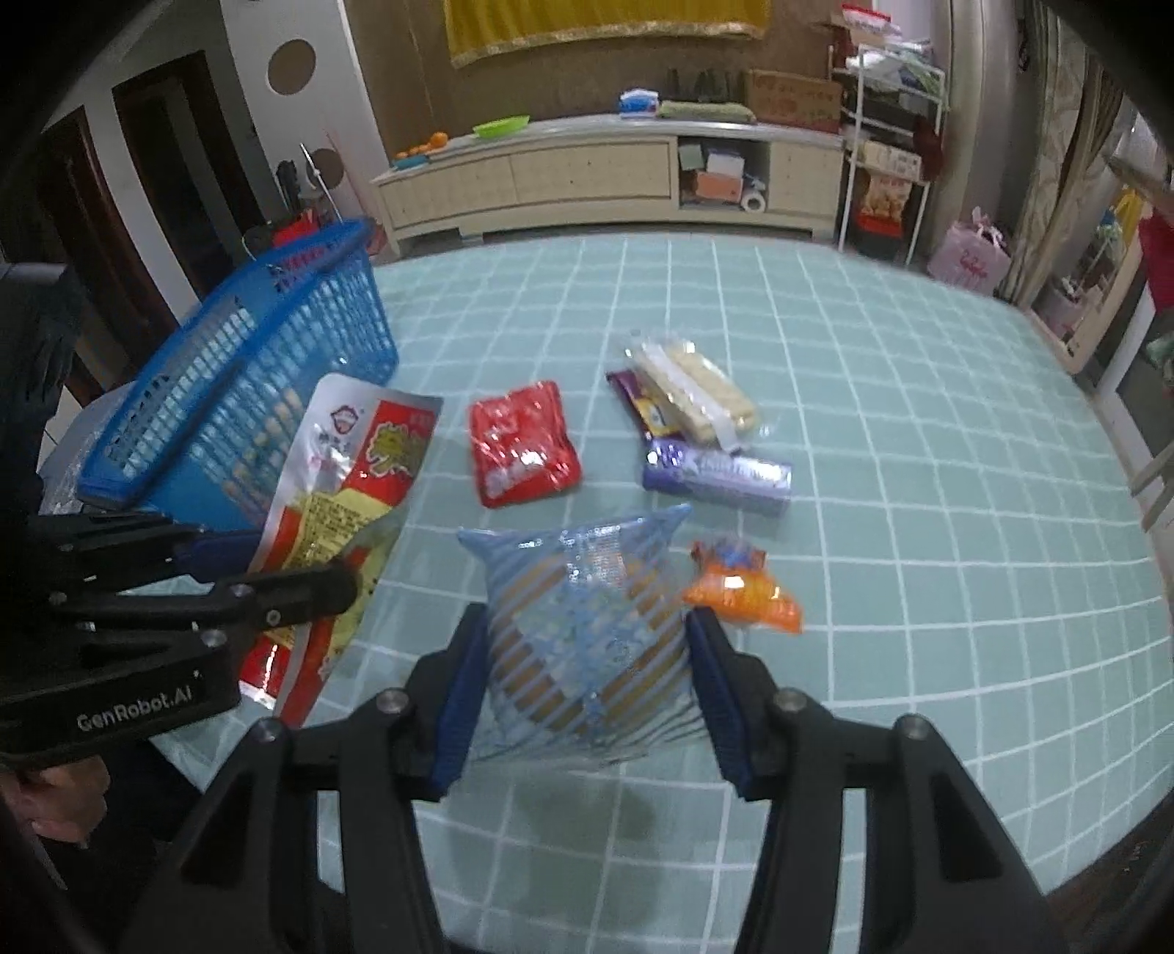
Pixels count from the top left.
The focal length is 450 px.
With the camera turned upside down around its lens axis, which side of the orange pack at (742, 591) would the red foil pouch be on, left or right? Format: JSON
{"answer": "right"}
In the picture, if the red foil pouch slid a little to the left, would the sideways gap between the red foil pouch and the orange pack at (742, 591) widen? Format: JSON
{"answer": "yes"}
